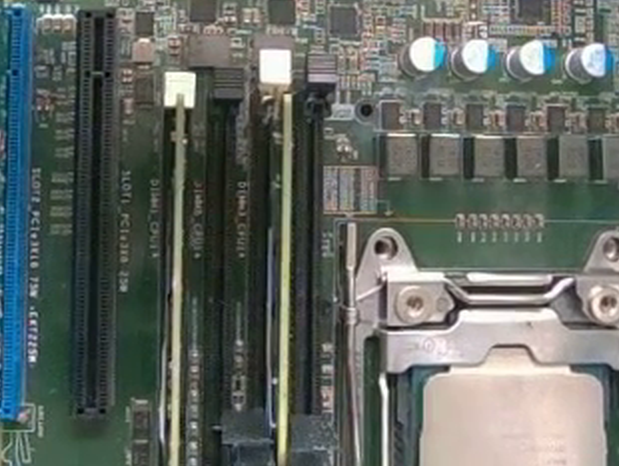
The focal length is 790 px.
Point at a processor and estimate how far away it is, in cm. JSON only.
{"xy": [512, 439], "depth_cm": 18.0}
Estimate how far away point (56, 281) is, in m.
0.182
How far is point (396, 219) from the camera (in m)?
0.187
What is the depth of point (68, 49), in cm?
18.5
